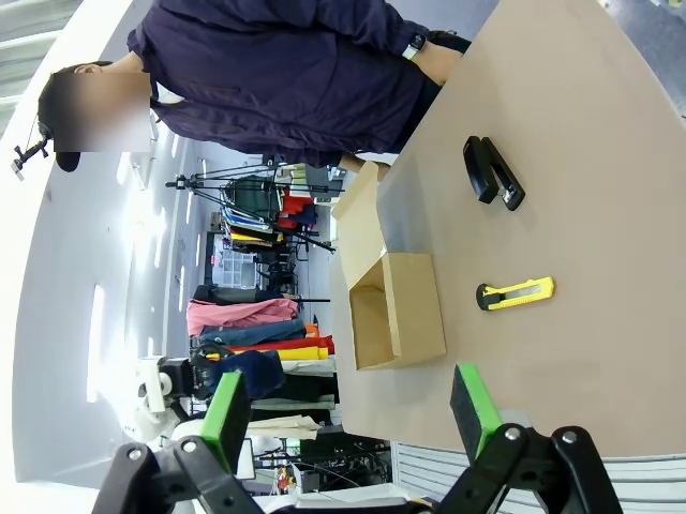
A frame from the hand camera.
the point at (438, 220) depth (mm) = 653
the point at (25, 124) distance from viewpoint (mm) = 1804
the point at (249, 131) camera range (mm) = 809
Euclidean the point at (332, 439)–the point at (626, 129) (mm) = 2894
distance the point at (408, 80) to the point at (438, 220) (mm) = 334
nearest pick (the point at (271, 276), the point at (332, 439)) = point at (332, 439)
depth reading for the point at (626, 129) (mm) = 286
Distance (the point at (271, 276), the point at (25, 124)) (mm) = 5137
